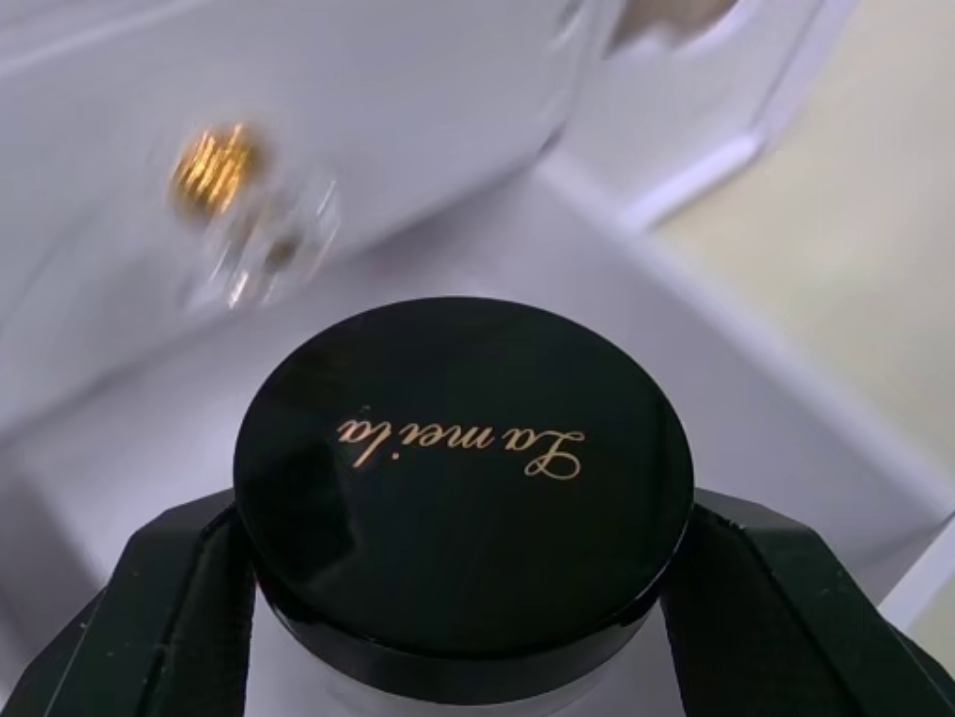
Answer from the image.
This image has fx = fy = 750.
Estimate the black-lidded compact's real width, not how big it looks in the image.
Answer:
Somewhere near 1.9 inches.
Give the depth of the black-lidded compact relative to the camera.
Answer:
Approximately 3.2 inches.
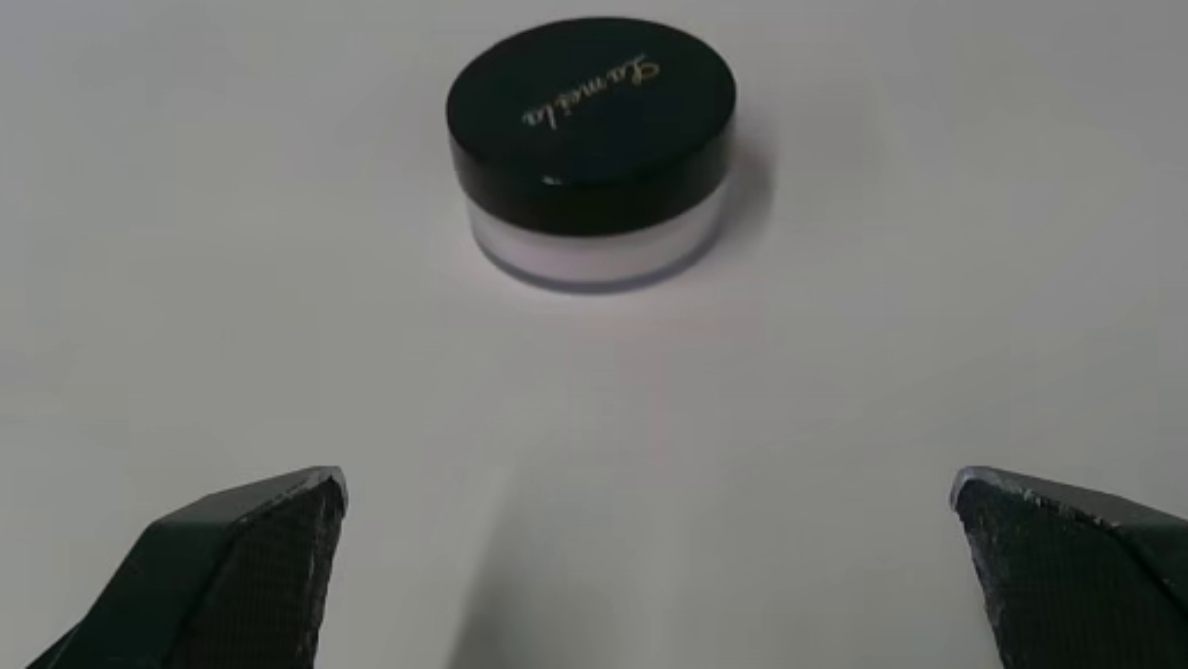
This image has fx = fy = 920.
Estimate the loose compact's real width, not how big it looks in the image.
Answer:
Somewhere near 2.0 inches.
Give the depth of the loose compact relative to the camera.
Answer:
Approximately 6.3 inches.
